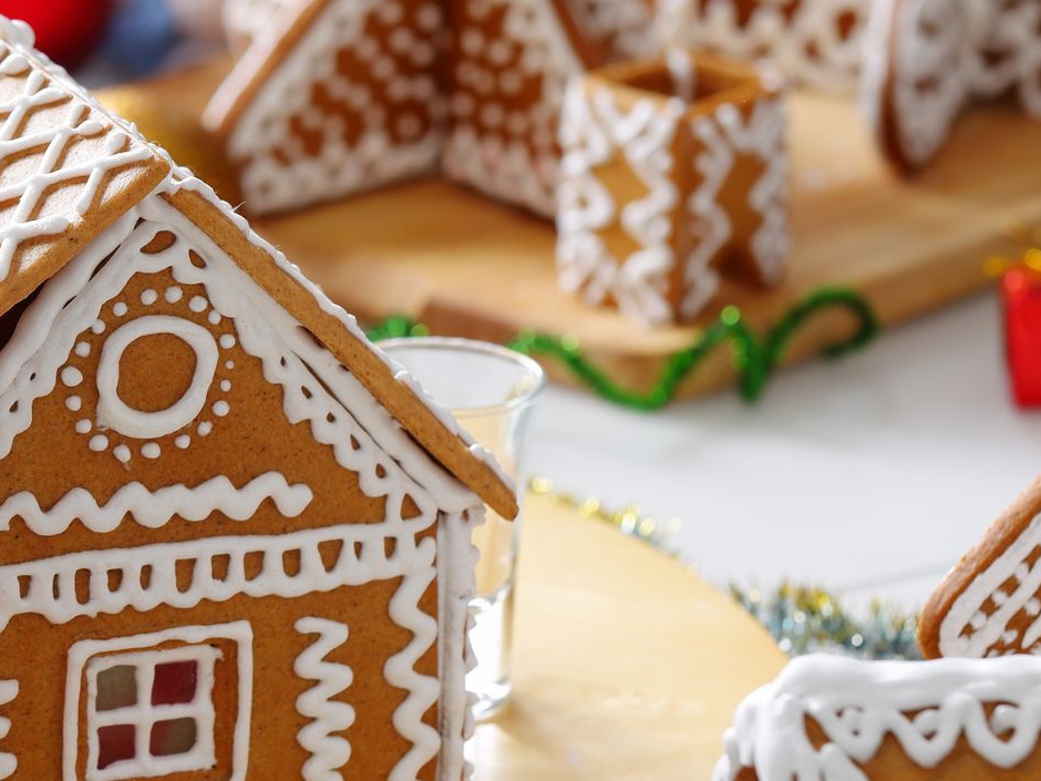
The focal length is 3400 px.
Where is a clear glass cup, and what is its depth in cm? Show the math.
Position in the image: (493, 427)
Endpoints: (472, 341), (502, 704)
Apparent size = √((502 - 472)² + (704 - 341)²) = 364 px
Actual size ≈ 7.0 cm
Depth = focal length · actual size / apparent size = 3400 · 7.0 / 364 = 65.4 cm
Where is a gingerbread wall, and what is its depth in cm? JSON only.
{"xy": [183, 582], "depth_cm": 59.1}
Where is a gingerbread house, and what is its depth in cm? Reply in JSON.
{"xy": [40, 420], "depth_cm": 57.7}
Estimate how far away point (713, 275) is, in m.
0.866
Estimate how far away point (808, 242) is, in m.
0.911
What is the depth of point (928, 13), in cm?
93.2
